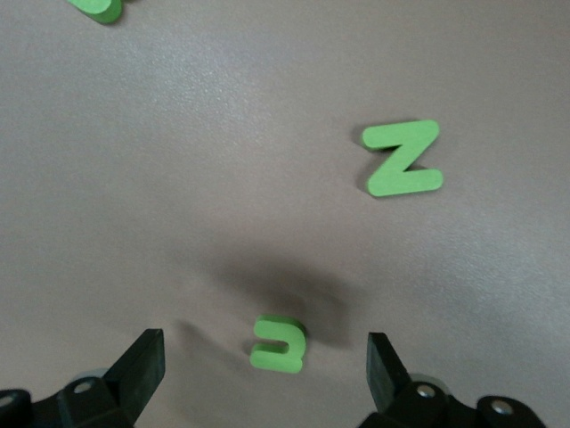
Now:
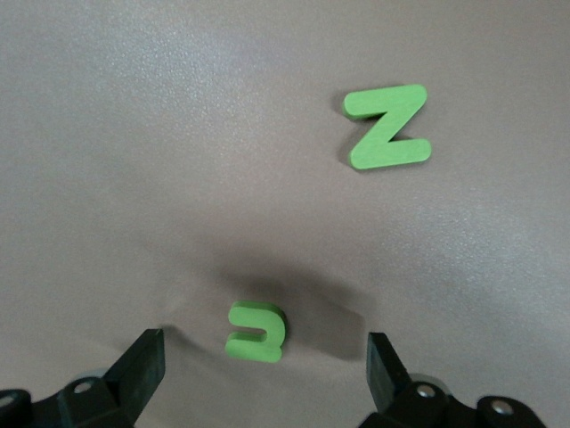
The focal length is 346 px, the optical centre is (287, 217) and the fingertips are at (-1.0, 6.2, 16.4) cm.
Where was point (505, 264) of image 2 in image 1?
[514, 285]
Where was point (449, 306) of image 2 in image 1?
[460, 324]
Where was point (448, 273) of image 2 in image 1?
[459, 293]
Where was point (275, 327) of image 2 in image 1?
[297, 340]
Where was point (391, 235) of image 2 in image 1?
[405, 257]
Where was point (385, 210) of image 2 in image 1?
[399, 234]
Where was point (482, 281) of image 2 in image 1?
[492, 301]
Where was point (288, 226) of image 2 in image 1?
[309, 247]
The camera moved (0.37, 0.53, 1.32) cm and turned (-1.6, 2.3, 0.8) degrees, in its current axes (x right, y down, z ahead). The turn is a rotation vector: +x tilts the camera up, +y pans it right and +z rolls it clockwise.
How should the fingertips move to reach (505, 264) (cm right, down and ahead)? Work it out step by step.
Match in image 1: (514, 285)
Lens distortion: small, but the point shifts too little to triangulate reliably
Depth by eye ≈ 14.8 cm
Right of the camera = (x − centre x) × depth / focal length = (505 − 287) × 14.8 / 346 = 9.3 cm
Down from the camera = (y − centre y) × depth / focal length = (264 − 217) × 14.8 / 346 = 2.0 cm
From the fingertips = (right, down, depth) − fingertips = (9.3, 2.0, 14.8) − (-1.0, 6.2, 16.4) = (10.3, -4.2, -1.6) cm
Would the fingertips close on that exact spot? no
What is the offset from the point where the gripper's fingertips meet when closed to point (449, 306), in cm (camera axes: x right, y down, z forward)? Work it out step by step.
Match in image 1: (460, 324)
Lens distortion: small
Corrected for the turn = (460, 324) rotated by (1.6, -2.3, -0.8) degrees = (443, 309)
Shift in x = 443 − 449 = -6 px, too small to triangulate
Depth by eye ≈ 15.0 cm
Right of the camera = (x − centre x) × depth / focal length = (449 − 287) × 15.0 / 346 = 7.0 cm
Down from the camera = (y − centre y) × depth / focal length = (306 − 217) × 15.0 / 346 = 3.9 cm
From the fingertips = (right, down, depth) − fingertips = (7.0, 3.9, 15.0) − (-1.0, 6.2, 16.4) = (8.0, -2.3, -1.4) cm
Would the fingertips close on that exact spot? no
